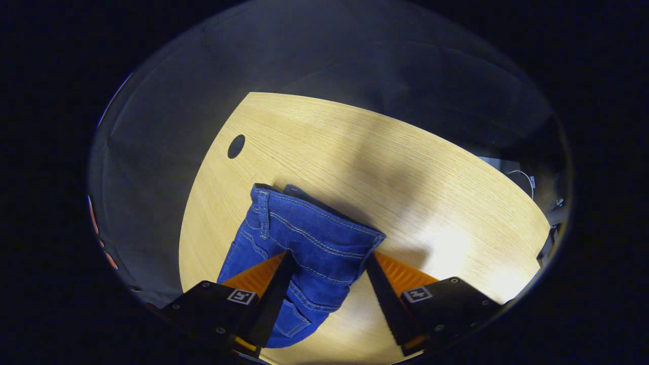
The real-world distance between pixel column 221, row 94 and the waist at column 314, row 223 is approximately forty centimetres.
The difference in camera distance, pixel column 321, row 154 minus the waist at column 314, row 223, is five centimetres.
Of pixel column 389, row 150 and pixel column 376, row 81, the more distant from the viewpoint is pixel column 376, row 81.
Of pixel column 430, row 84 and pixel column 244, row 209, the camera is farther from pixel column 430, row 84.
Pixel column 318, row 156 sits eighteen centimetres from the camera.
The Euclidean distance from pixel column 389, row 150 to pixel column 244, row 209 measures twenty-one centimetres.
